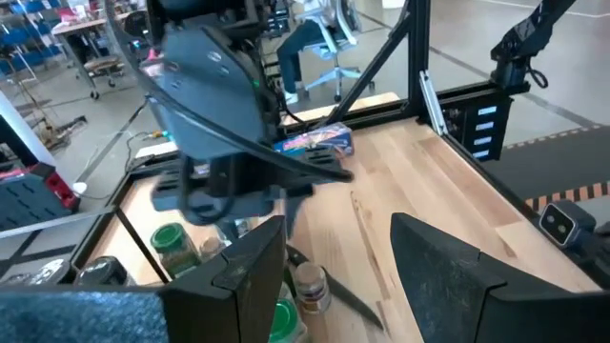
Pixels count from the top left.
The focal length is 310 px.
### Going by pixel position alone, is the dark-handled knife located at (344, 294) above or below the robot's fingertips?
Below

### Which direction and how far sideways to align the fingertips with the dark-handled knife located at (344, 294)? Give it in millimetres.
Right: 37 mm

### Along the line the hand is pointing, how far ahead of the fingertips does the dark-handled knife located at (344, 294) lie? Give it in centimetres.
~22.3 cm

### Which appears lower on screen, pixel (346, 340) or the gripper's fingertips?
Pixel (346, 340)

